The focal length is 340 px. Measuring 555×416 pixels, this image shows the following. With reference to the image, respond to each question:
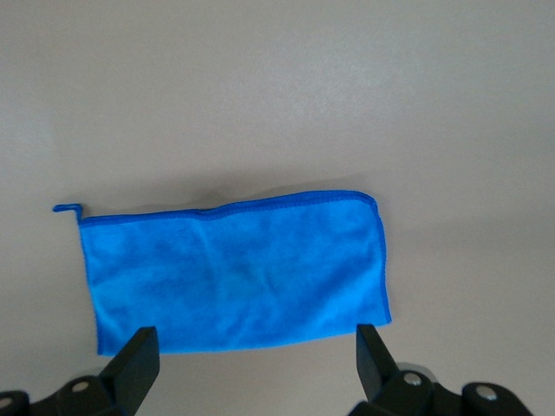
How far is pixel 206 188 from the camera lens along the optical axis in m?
0.314

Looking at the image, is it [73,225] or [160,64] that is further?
[73,225]

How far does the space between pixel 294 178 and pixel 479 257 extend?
197 millimetres

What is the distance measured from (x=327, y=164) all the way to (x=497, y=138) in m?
0.156

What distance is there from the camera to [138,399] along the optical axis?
128 millimetres

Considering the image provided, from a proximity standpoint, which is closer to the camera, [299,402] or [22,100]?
[22,100]

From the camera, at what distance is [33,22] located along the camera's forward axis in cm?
28.3

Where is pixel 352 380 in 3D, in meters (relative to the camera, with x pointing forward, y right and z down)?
(0.355, 0.078, 0.182)

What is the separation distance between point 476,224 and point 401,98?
140 mm

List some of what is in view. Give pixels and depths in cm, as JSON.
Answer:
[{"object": "towel", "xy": [238, 269], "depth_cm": 32.6}]

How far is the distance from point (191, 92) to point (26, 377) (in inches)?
13.63

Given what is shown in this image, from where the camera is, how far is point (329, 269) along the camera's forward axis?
12.77 inches

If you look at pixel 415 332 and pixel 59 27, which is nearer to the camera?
pixel 59 27

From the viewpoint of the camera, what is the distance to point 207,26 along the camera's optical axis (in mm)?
283

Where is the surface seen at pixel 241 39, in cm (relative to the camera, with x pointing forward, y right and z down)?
(28.6, -3.2, -14.6)

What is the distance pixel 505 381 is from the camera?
1.162ft

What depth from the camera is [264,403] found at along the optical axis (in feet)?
1.183

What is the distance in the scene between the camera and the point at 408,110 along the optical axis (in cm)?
29.8
